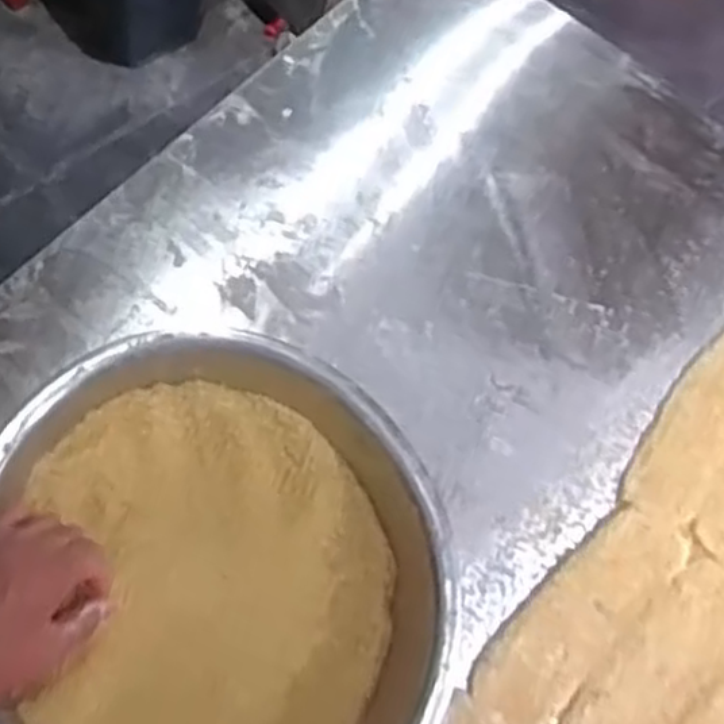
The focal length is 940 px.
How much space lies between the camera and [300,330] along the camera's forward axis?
823mm

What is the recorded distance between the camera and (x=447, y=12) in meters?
0.973

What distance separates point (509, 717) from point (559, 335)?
0.982 feet

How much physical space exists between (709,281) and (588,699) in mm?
365

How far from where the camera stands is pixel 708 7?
82.91 inches

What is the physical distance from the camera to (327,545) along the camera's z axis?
742 mm

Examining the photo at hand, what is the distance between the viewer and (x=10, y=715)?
2.062 ft

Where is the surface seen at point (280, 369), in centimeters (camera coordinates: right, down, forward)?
(-6.5, 0.3, 72.0)

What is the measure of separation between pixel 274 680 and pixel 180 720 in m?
0.071

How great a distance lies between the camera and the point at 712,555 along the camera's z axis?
2.700 ft

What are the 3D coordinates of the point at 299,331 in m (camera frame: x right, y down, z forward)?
(-0.058, -0.029, 0.822)

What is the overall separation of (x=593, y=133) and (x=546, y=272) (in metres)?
0.157

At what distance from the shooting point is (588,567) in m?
0.805

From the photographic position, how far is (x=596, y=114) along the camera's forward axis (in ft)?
3.083

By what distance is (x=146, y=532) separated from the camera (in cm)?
71.6

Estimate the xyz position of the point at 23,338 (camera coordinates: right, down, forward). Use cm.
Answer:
(-29.1, -1.8, 77.6)
